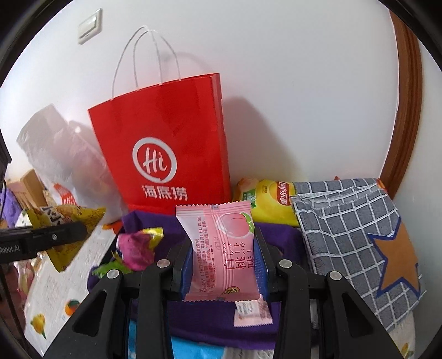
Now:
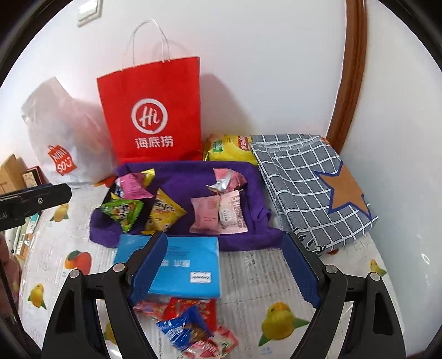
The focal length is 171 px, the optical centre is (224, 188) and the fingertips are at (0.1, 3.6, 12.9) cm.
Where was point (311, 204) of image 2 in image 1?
[359, 288]
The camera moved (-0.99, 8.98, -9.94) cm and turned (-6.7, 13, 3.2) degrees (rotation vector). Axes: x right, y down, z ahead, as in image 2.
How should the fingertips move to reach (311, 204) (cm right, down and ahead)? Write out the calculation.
Match in image 1: (359, 288)
Lens distortion: too large to triangulate
Depth by eye ≈ 32.7 cm
Right of the camera ≈ 18.5 cm
Down from the camera ≈ 3.5 cm
Offset = (right, down, depth) − fingertips = (18.5, 3.5, 32.7) − (0.1, 3.6, 12.9) = (18.4, -0.1, 19.8) cm
Between the fingers? no
